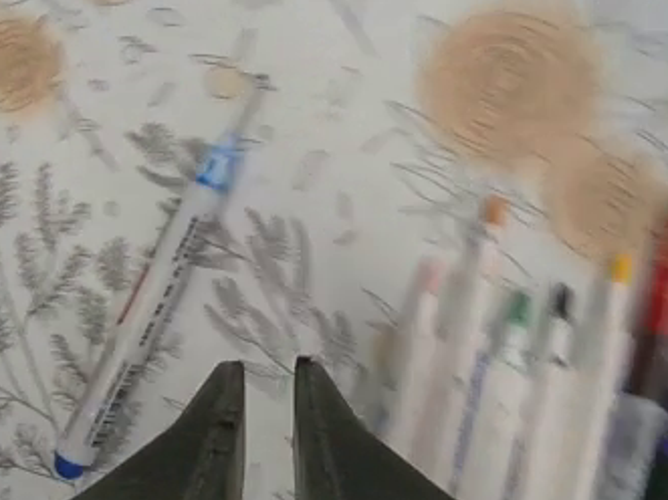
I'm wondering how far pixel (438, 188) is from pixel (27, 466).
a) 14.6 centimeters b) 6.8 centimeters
a
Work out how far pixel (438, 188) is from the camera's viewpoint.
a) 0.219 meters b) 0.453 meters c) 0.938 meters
a
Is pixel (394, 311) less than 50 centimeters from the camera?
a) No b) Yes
b
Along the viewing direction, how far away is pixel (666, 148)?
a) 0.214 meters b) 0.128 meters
a
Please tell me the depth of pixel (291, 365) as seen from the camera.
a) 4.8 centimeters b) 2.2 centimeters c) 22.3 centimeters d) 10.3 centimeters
c
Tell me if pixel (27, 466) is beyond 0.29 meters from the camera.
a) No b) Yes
a
